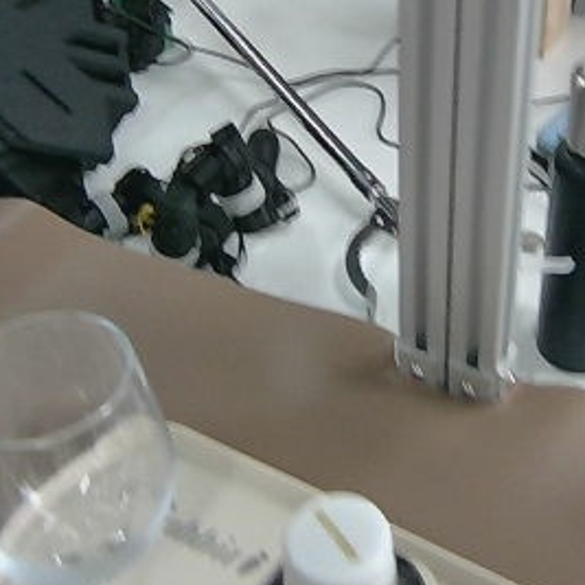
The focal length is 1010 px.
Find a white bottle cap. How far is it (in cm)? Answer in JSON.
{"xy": [338, 546], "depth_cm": 34.9}
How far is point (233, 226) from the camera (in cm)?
81.2
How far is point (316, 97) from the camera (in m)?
1.033
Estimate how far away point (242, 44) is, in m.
1.050
